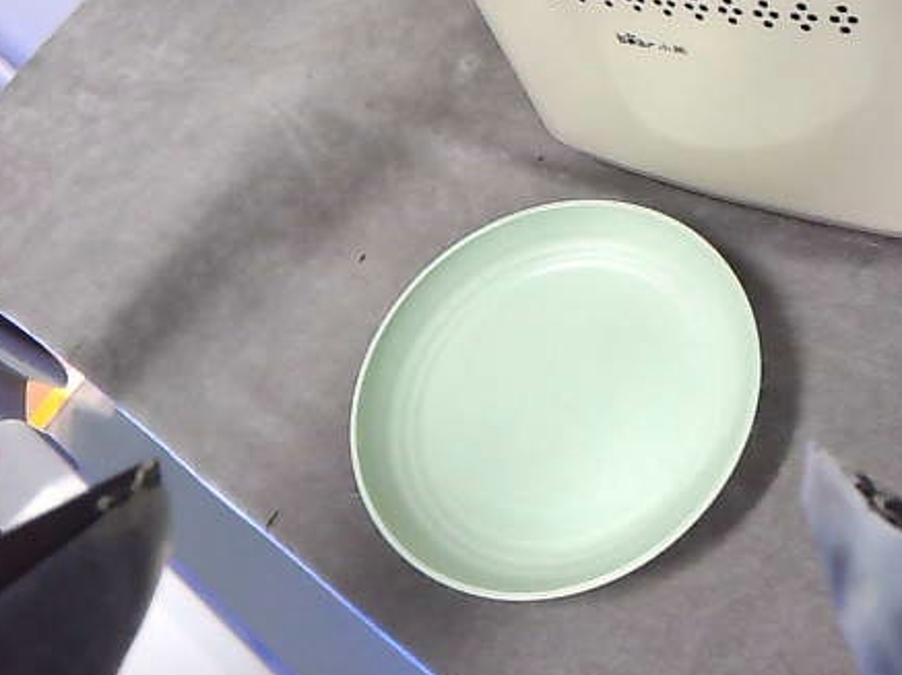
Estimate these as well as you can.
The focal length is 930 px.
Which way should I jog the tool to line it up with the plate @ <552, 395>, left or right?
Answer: Right.
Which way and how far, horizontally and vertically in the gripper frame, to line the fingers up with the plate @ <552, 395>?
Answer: Right by 27 mm; down by 128 mm.
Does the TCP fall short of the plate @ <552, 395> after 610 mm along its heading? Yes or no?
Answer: No.
